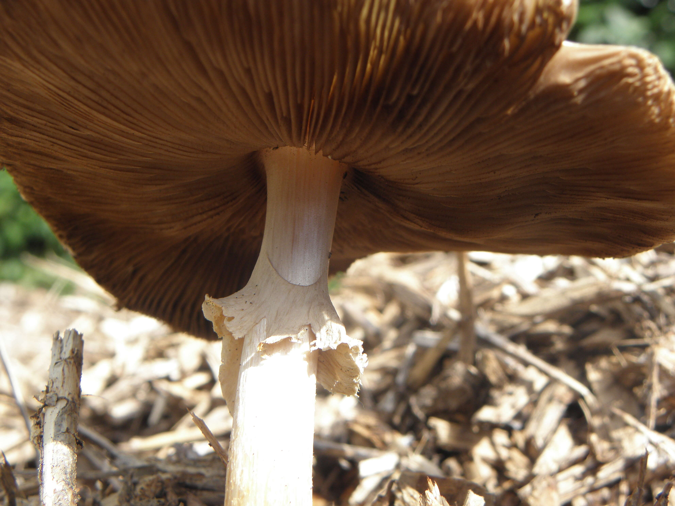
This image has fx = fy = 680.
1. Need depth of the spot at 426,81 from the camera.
4.7 in
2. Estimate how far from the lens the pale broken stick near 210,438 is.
6.4 in
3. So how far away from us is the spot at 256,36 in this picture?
4.4 in
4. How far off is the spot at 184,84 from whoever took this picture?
4.9 in
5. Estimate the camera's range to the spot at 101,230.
7.5 in
